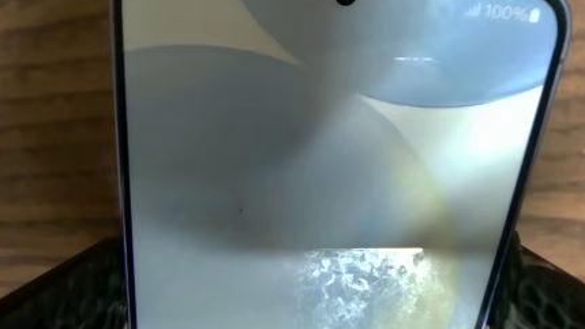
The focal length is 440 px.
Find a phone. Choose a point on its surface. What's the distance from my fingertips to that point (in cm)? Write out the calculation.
Where the fingertips would meet: at (311, 262), depth ≈ 9.5 cm
Phone: at (334, 82), depth ≈ 7.6 cm
Forward = object depth - fingertip depth = 7.6 - 9.5 = -1.9 cm
Right of the fingertips ≈ 0.4 cm
Down from the fingertips ≈ -3.8 cm
Total distance = √(forward² + right² + down²) = √((-1.9)² + 0.4² + (-3.8)²) = 4.3 cm
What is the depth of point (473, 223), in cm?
8.6
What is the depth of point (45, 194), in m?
0.092
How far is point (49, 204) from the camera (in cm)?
9.2
